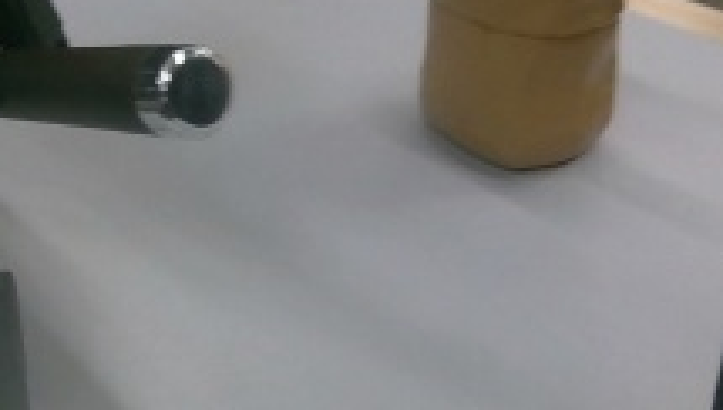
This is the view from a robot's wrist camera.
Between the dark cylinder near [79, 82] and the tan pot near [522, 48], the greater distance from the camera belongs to the tan pot.
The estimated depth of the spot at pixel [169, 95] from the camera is 140 millimetres.
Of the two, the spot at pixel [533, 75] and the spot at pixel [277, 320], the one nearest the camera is the spot at pixel [277, 320].
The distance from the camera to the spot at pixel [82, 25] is 429 millimetres.
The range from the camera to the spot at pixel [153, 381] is 218 millimetres.
